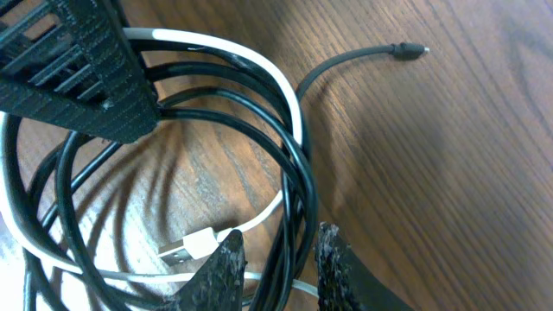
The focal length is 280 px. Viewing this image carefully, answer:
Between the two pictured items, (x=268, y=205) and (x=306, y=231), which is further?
(x=268, y=205)

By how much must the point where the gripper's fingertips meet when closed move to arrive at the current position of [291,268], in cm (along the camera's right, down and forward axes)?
(0.8, 1.3, 2.4)

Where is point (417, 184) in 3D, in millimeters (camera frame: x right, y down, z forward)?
(88, 19, 172)

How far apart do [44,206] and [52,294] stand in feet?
0.135

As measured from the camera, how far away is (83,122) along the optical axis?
0.077 m

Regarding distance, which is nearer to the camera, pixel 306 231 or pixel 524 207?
pixel 306 231

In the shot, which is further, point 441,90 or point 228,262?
point 441,90

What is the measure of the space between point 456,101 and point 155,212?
7.89 inches

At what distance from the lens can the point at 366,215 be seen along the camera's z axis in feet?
0.535

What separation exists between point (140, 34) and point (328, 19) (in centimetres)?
13.3

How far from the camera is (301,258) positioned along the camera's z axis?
0.124 metres

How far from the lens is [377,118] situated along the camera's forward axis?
0.575 feet

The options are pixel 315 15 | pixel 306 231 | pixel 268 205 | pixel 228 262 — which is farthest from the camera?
pixel 315 15

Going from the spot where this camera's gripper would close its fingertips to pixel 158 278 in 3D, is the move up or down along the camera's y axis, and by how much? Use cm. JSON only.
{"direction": "down", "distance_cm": 2.6}

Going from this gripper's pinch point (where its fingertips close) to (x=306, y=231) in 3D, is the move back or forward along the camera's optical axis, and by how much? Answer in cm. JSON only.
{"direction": "forward", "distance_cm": 2.6}

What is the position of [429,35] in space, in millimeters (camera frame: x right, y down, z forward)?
(108, -83, 194)

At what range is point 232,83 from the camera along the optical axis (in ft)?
0.527

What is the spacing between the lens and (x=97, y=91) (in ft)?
0.241

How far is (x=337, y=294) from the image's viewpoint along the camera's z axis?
0.222 feet

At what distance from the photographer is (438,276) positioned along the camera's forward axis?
0.164m

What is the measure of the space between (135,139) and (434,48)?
0.198 m

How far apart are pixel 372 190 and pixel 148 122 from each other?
0.426 feet

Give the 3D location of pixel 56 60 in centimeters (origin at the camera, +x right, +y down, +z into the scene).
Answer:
(-5.1, -2.2, 6.4)

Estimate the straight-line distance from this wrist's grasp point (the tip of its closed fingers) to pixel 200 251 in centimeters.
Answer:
5.9

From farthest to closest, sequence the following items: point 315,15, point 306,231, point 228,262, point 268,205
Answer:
1. point 315,15
2. point 268,205
3. point 306,231
4. point 228,262

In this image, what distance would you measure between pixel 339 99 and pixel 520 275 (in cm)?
15.6

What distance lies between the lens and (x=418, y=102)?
18.3cm
